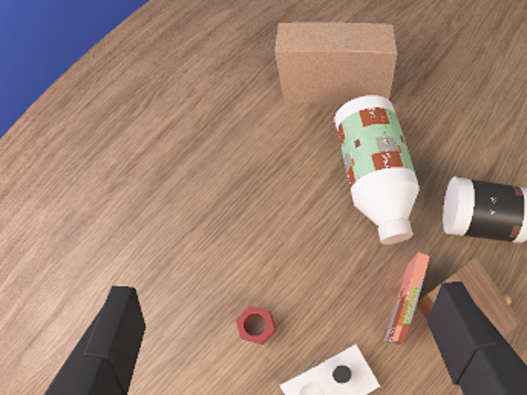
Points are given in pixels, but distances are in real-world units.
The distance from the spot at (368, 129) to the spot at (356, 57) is 7.8 cm.
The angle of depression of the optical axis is 65°.
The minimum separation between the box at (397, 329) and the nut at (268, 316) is 10.0 cm.
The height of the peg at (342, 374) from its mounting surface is 1.0 cm.
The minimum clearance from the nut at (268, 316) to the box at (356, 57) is 23.7 cm.
